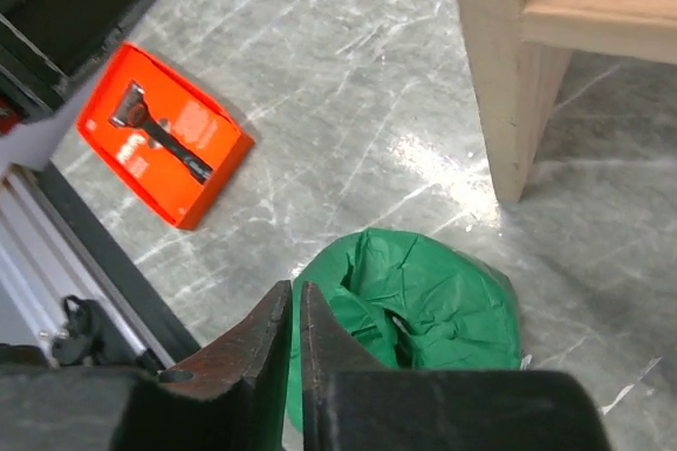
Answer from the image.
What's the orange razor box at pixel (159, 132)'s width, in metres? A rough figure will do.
0.11 metres.
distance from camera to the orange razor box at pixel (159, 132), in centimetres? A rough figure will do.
41 centimetres.
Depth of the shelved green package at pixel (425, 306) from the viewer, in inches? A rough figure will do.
7 inches.
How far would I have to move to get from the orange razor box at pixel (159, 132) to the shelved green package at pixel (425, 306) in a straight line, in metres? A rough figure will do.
0.31 metres.
